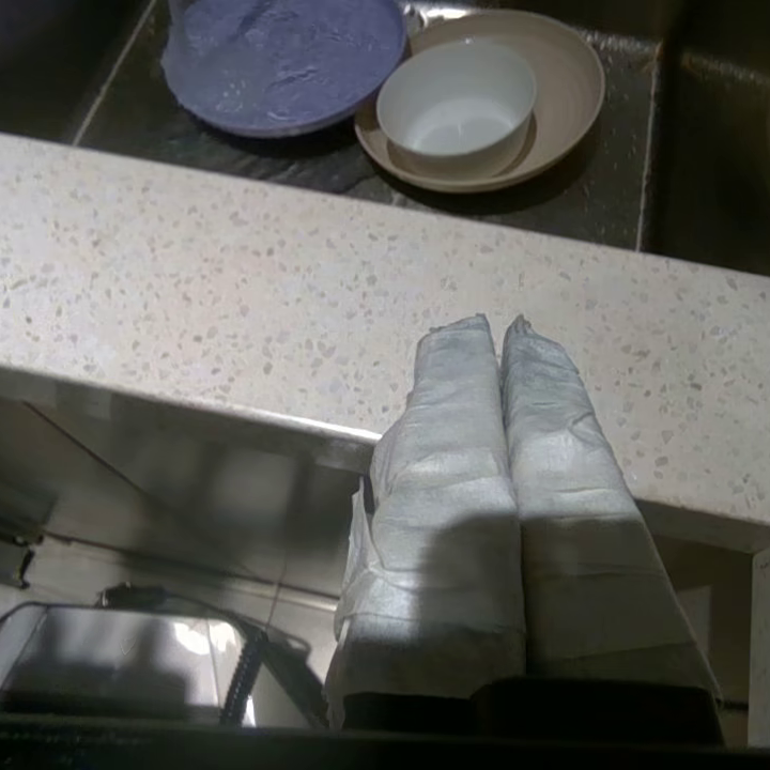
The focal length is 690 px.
Input: Is the bowl at column 459, row 94 narrow enough to fit between gripper fingers opened all the way to 2 in? Return a boolean.
Output: false
Input: In comparison with the bowl at column 459, row 94, is the purple plate at column 274, row 62 positioned left or right in the photo?
Output: left
Input: Which side of the image would the beige plate at column 539, row 39 move toward on its way to the purple plate at column 274, row 62, the left or the right?
Output: left
